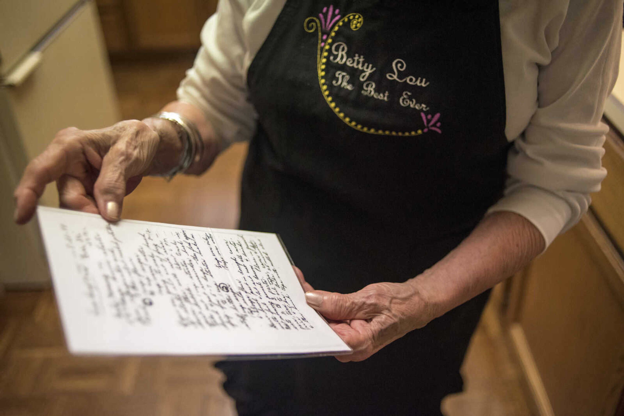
Question: check: width of the silver bracelet at <186, 141> < 90 mm?
A: No
B: Yes
Answer: B: Yes

Question: I'd like the real length of the white paper, please.
A: 250 mm
B: 391 mm
Answer: A: 250 mm

Question: Along the viewing direction, how far away is the silver bracelet at <186, 141>?
A: 705 mm
B: 1098 mm
C: 453 mm
Answer: A: 705 mm

Question: What depth does the camera see the white paper at?
A: 758 mm
B: 503 mm
Answer: B: 503 mm

